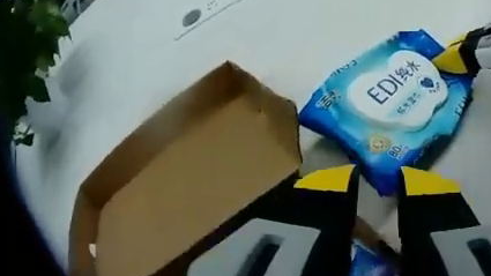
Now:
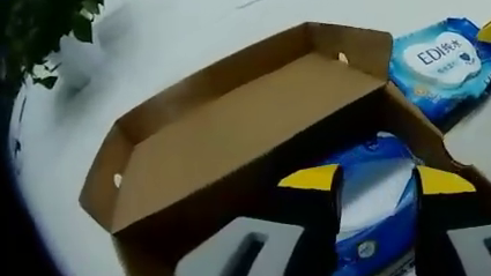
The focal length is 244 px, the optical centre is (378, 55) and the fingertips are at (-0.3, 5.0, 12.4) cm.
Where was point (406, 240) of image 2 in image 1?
out of view
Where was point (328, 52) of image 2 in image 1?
[255, 100]
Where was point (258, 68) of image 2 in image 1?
[188, 121]
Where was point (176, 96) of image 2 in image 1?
[121, 159]
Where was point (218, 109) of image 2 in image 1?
[160, 169]
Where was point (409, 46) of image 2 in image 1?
[354, 80]
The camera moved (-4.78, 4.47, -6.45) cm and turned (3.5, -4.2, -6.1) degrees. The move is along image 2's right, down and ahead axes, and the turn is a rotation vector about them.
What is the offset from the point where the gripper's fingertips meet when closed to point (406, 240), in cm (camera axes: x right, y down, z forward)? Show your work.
In image 1: out of view, so can't triangulate
Depth by eye: about 14.5 cm
Right of the camera: about 2.1 cm
Down from the camera: about 14.0 cm
Offset = (right, down, depth) - fingertips = (2.1, 14.0, 14.5) - (-0.3, 5.0, 12.4) = (2.4, 9.0, 2.1) cm
Between the fingers? no
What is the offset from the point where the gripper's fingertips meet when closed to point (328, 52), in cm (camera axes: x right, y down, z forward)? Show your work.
In image 1: (255, 100)
Lens distortion: too large to triangulate
Depth by eye: about 27.5 cm
Right of the camera = (x - centre x) * depth / focal length = (328 - 378) * 27.5 / 244 = -5.6 cm
Down from the camera = (y - centre y) * depth / focal length = (52 - 55) * 27.5 / 244 = -0.3 cm
Offset = (right, down, depth) - fingertips = (-5.6, -0.3, 27.5) - (-0.3, 5.0, 12.4) = (-5.3, -5.3, 15.1) cm
Between the fingers? no
